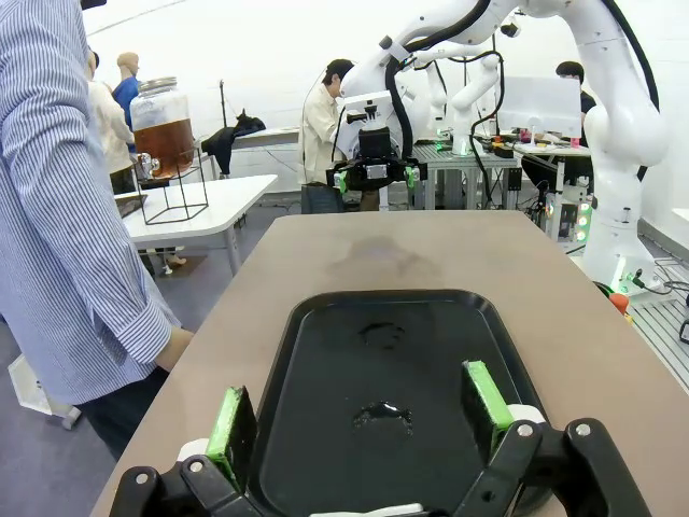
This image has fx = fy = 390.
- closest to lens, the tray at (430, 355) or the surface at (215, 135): the tray at (430, 355)
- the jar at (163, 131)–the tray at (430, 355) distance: 0.8 m
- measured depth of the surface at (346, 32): 3.4 m
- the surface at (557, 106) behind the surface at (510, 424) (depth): 1.9 m
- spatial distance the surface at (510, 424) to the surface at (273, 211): 4.1 m
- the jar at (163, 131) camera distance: 0.8 m
